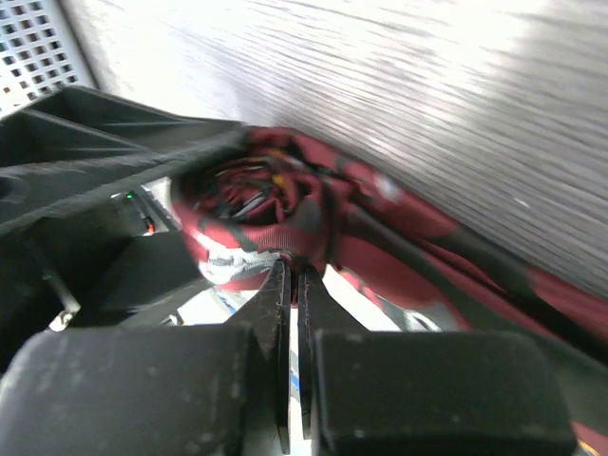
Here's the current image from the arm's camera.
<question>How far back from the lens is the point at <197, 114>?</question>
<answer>The camera is 21.7 cm from the point at <197, 114>.</answer>
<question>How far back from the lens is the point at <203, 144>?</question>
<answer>The camera is 13.6 cm from the point at <203, 144>.</answer>
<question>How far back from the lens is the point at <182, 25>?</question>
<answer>The camera is 17.7 cm from the point at <182, 25>.</answer>
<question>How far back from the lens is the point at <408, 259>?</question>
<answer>The camera is 11.5 cm from the point at <408, 259>.</answer>
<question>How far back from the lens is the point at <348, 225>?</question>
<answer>The camera is 12.9 cm from the point at <348, 225>.</answer>
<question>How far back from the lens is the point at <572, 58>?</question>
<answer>The camera is 6.7 cm from the point at <572, 58>.</answer>
